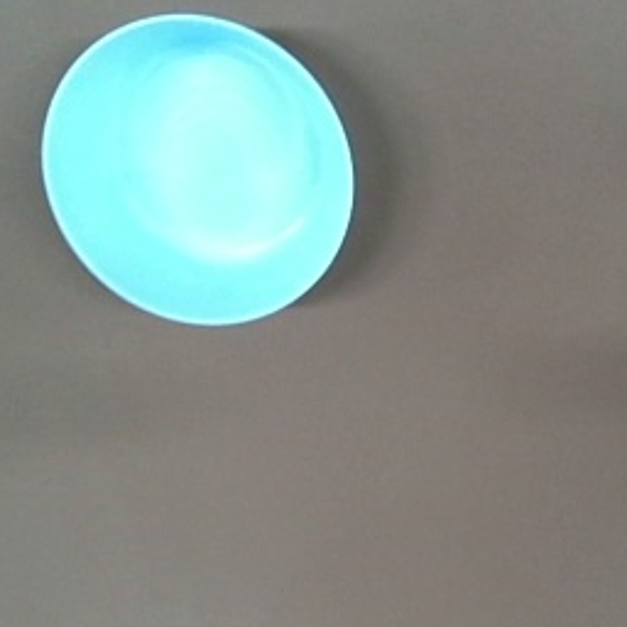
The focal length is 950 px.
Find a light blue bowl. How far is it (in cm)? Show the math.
Pixel: (197, 167)
Edges: (42, 170), (353, 170)
Size in the image = 353 − 42 = 311 px
True size ≈ 12.1 cm
Distance from the camera = focal length × true size ÷ size in the image = 950 × 12.1 ÷ 311 = 37.0 cm
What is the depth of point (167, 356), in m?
0.448
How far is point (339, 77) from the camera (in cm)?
39.2
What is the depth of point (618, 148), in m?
0.405
